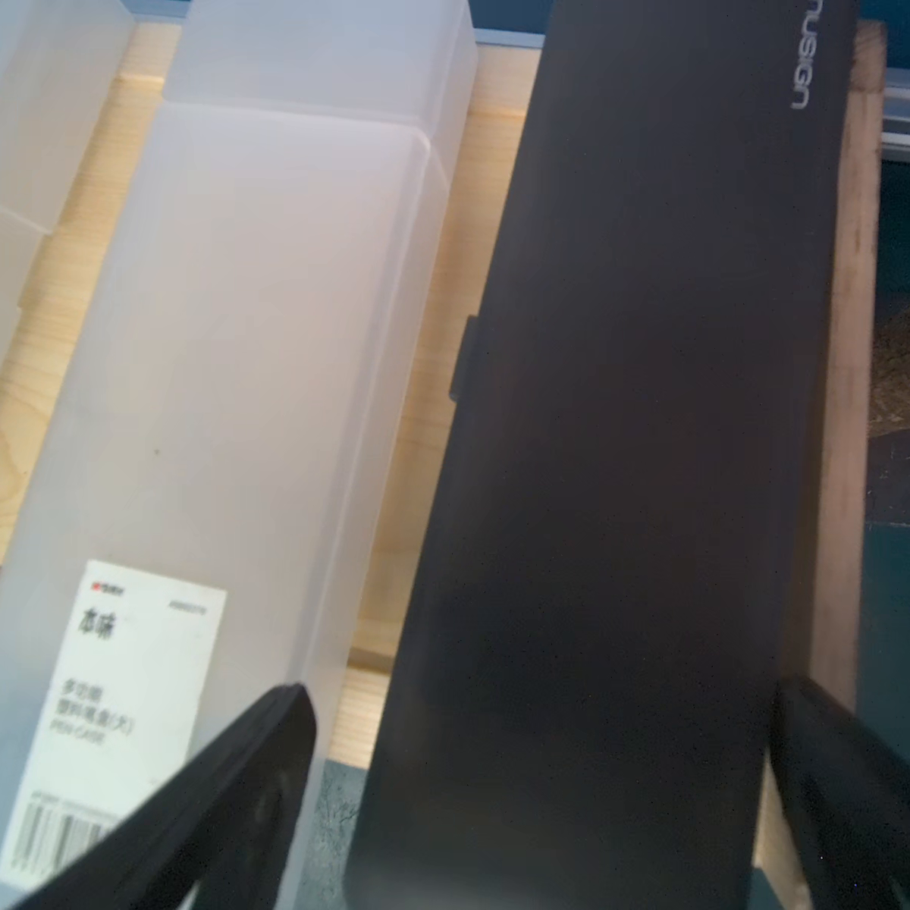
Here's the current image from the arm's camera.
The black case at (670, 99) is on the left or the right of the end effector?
Right
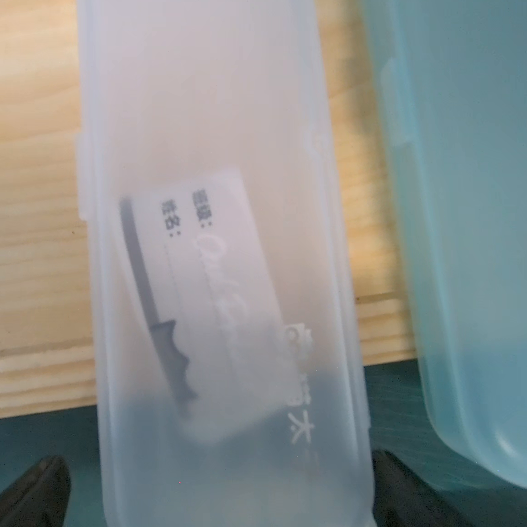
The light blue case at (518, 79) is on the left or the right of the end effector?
Right
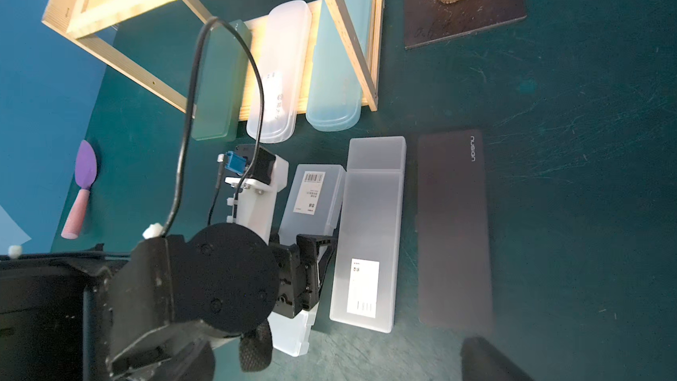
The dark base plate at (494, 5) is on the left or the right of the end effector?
Right
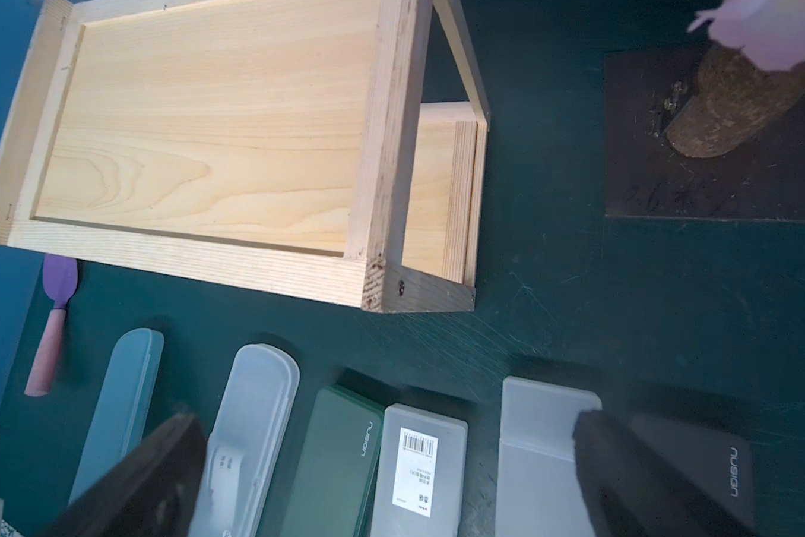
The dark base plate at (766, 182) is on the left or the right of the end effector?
Right
